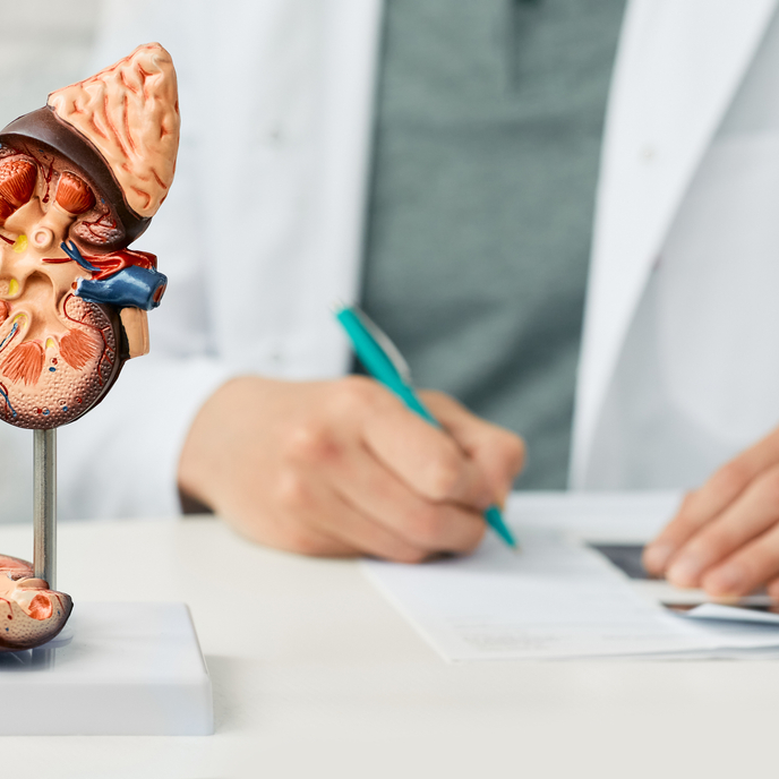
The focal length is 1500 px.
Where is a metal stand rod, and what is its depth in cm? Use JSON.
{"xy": [45, 505], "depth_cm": 49.0}
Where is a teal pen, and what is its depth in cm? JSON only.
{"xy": [399, 384], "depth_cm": 73.7}
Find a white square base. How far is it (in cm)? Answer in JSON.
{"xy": [58, 681], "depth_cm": 45.1}
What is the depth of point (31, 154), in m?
0.47
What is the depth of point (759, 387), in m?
0.99
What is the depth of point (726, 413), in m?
1.00
